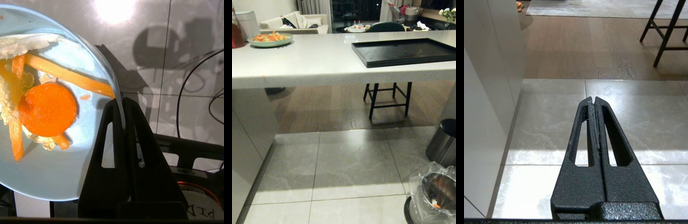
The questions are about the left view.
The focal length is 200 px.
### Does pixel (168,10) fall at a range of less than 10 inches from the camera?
No

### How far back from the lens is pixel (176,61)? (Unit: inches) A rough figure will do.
~27 inches

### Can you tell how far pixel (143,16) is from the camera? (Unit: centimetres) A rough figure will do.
~64 centimetres

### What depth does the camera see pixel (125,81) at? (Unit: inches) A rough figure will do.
~29 inches

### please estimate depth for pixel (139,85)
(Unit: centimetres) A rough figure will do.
~74 centimetres

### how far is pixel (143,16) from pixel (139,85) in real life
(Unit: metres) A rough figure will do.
~0.23 metres

